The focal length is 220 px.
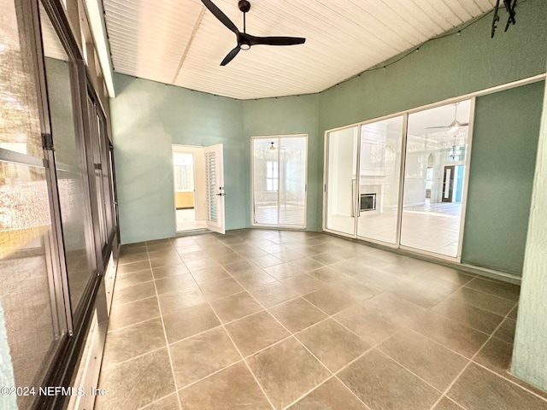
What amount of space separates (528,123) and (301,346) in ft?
12.2

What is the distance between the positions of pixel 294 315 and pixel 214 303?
888 millimetres

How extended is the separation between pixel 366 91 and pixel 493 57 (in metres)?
1.89

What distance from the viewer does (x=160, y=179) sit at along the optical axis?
16.3 ft

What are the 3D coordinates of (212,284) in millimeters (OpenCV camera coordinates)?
(-800, 1047, 2846)

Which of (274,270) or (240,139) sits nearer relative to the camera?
(274,270)

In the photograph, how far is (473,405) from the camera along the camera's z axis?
4.35ft

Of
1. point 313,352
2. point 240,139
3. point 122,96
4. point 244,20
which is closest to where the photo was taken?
point 313,352

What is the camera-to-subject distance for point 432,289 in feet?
8.93

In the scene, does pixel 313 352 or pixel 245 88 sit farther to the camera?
pixel 245 88

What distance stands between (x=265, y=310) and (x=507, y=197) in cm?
342

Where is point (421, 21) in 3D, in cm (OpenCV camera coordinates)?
(209, -258, 306)

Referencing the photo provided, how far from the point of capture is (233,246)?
4.51 metres

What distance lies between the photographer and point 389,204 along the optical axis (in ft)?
25.3

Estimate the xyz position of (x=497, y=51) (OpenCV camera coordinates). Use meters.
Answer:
(2.87, -1.97, 2.79)

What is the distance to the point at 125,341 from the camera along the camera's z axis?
1860 mm

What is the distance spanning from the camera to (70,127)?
1.70m

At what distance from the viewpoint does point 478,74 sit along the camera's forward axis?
2957 millimetres

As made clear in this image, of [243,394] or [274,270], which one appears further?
[274,270]

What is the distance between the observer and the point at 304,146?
5.92 meters

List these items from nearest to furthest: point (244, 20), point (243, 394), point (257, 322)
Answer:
point (243, 394) < point (257, 322) < point (244, 20)

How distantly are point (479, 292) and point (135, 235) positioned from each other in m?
5.94

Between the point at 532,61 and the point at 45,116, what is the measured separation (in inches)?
180
